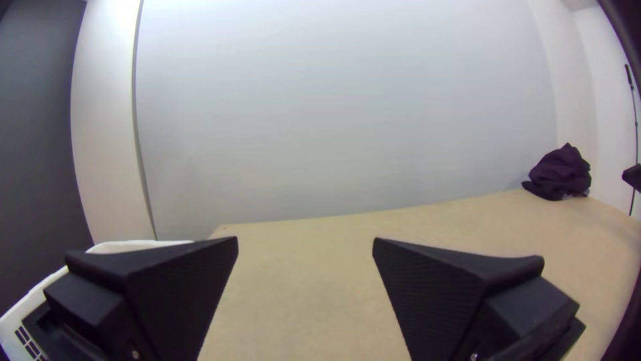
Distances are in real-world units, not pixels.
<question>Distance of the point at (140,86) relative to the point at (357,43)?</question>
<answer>approximately 76.4 cm</answer>
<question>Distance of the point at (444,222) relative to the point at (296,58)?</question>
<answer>approximately 56.8 cm</answer>
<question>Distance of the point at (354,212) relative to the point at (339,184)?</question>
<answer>approximately 10.2 cm</answer>
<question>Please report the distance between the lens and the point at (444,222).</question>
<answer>approximately 36.3 cm</answer>
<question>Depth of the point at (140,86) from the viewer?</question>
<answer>approximately 63.4 cm</answer>
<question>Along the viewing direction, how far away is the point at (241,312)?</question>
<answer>approximately 22.5 cm</answer>
